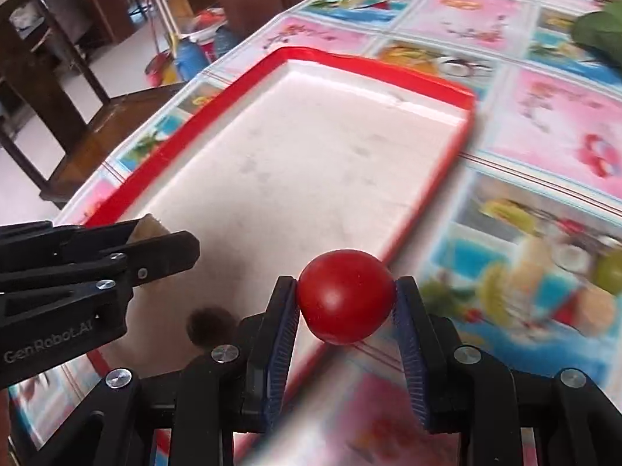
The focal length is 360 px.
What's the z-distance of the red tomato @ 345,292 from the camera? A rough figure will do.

10 centimetres.

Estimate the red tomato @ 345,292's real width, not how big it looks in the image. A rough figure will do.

3 centimetres.

